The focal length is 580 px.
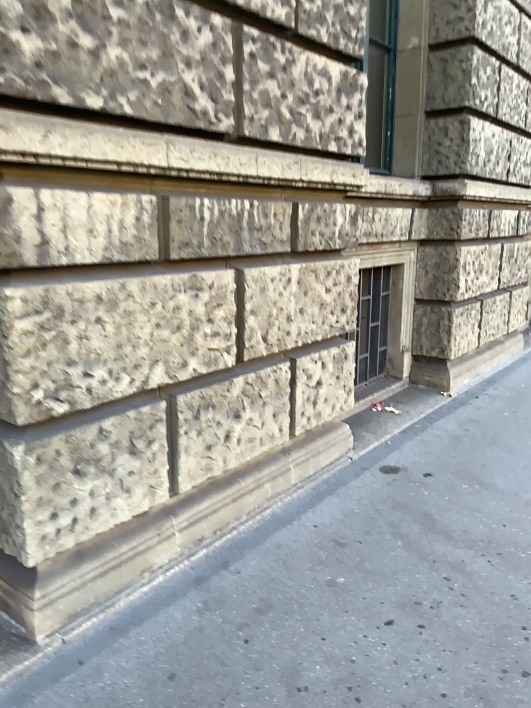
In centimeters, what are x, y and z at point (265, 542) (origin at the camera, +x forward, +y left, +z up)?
(273, -1, -92)

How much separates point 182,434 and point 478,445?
87.8 inches

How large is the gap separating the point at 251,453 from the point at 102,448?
0.97 meters

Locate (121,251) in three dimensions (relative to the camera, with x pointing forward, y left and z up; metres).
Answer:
(2.14, 0.52, 0.35)

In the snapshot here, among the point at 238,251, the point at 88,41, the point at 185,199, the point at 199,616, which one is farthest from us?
the point at 238,251

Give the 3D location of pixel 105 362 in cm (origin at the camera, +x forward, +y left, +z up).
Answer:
(214, 58, -6)

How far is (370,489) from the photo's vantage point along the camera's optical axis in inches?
130

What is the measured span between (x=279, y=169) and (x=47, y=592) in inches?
80.7

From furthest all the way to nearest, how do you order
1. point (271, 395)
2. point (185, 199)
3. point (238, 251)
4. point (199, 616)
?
point (271, 395), point (238, 251), point (185, 199), point (199, 616)

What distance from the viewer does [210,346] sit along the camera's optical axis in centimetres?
262

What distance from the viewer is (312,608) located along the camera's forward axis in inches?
90.0

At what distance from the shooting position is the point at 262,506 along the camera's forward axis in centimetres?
303

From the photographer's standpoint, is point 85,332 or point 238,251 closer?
point 85,332

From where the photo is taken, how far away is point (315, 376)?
3.32 meters

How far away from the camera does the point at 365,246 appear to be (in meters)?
3.86

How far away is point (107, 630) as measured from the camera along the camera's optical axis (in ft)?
7.04

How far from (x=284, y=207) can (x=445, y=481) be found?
5.94 ft

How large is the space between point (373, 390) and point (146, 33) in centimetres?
331

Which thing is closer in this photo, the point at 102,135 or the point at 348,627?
the point at 102,135

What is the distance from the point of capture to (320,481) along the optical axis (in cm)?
336

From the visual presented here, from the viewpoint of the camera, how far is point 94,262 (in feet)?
6.76

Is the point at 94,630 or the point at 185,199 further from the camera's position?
the point at 185,199

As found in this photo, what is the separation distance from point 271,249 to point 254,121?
0.59 metres
